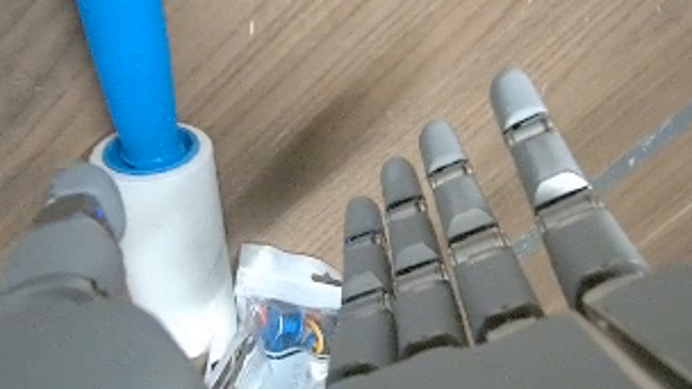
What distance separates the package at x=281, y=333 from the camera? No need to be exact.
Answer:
About 11 inches.
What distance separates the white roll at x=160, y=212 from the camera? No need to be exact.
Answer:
About 8 inches.
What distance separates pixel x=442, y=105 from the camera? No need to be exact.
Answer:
About 11 inches.
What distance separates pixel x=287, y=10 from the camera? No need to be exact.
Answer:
About 9 inches.
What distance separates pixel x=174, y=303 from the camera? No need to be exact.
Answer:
About 9 inches.
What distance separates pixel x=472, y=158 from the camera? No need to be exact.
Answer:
About 12 inches.
